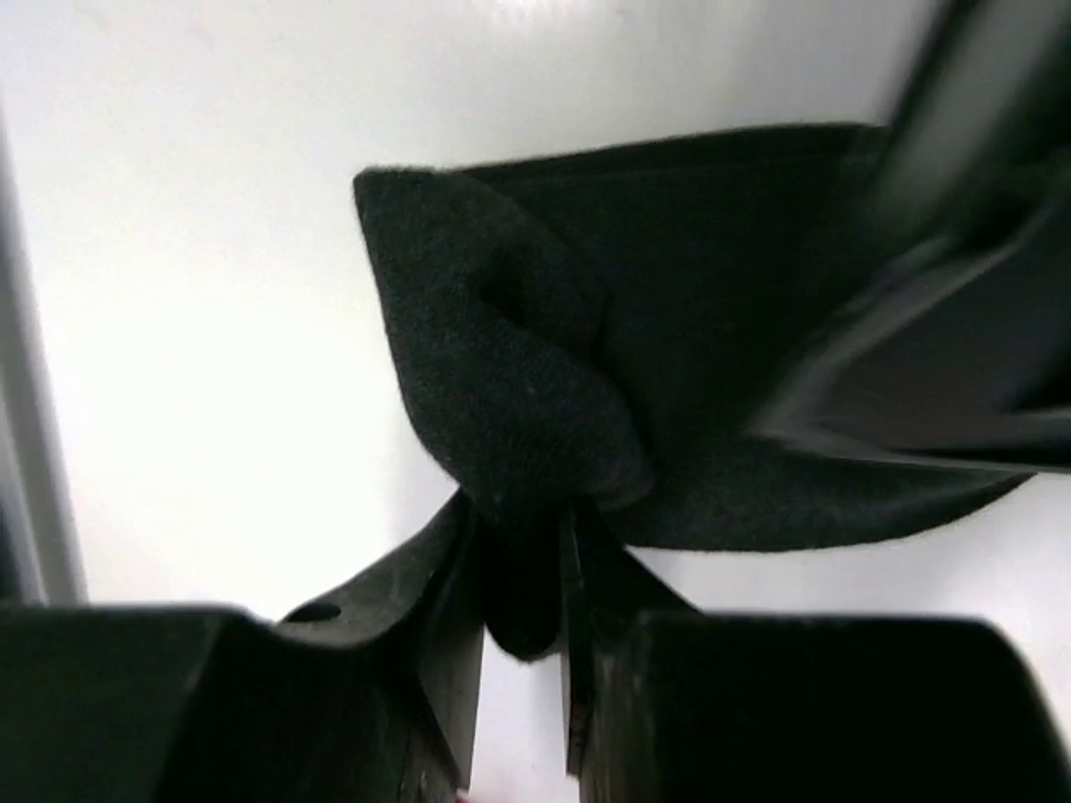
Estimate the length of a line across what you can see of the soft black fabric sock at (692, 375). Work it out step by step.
Actual span ~ 9.1 cm
Opposite edges: (668, 143), (711, 549)
Span in pixels = sqrt((711 - 668)**2 + (549 - 143)**2) = 408 px
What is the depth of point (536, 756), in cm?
20.7
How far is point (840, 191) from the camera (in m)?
0.125
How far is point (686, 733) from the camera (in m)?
0.030
